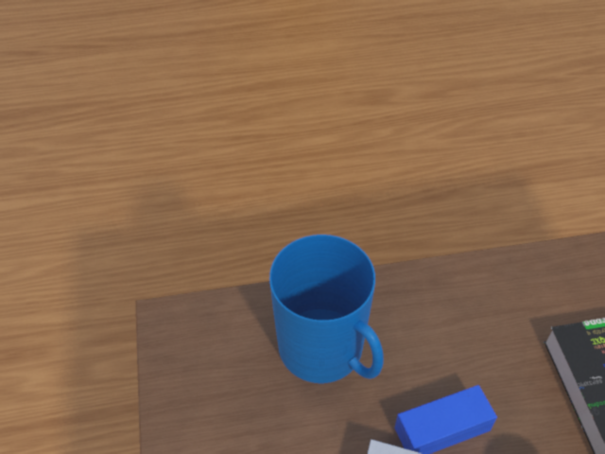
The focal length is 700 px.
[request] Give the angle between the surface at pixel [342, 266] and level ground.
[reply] 88°
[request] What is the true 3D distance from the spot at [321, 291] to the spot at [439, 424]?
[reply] 0.179 m
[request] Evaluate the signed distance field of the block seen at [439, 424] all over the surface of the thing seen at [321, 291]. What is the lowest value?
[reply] 0.039 m
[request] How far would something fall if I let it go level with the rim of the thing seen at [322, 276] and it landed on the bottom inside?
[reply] 0.124 m
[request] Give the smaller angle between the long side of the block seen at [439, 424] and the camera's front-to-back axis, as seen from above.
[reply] 70°
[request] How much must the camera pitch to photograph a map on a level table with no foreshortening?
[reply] 39°
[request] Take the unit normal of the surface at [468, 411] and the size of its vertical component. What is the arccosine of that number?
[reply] 0°
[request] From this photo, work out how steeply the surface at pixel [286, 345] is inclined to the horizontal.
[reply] 88°
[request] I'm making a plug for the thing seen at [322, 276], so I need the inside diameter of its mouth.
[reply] 0.093 m
